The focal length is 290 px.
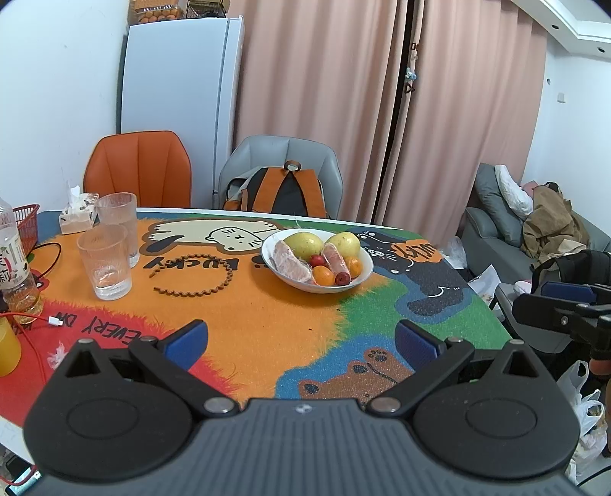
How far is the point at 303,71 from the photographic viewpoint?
1.447 metres

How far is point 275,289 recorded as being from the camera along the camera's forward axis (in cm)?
47.4

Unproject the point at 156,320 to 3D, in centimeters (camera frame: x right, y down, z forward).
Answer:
(-20.9, 9.6, 36.3)

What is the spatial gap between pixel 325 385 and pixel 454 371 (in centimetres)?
27.7

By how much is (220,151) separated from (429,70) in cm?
144.3

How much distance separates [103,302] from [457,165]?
87.81 inches

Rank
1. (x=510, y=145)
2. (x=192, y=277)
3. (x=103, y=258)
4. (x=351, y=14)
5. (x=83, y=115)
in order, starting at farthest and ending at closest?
(x=510, y=145)
(x=351, y=14)
(x=83, y=115)
(x=192, y=277)
(x=103, y=258)

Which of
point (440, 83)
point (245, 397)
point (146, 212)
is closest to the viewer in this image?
point (245, 397)

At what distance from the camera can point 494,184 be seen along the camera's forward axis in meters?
1.927

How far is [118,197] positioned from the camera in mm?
433

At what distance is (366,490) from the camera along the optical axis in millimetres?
36

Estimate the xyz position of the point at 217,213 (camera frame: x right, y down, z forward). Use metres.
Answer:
(-0.221, -0.105, 0.714)

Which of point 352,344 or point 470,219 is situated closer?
point 352,344

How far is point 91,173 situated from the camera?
872 mm

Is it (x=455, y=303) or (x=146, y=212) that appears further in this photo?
(x=146, y=212)

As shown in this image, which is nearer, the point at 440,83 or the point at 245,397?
the point at 245,397

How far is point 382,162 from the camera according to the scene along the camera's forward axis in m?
1.745

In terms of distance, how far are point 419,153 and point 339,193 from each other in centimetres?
107.7

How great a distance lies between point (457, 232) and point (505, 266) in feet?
2.204

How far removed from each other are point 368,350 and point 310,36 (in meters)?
1.725

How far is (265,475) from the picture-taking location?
0.039 meters

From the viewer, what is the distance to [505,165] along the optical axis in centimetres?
193.8

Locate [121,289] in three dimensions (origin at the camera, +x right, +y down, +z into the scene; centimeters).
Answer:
(-28.7, 5.6, 38.3)
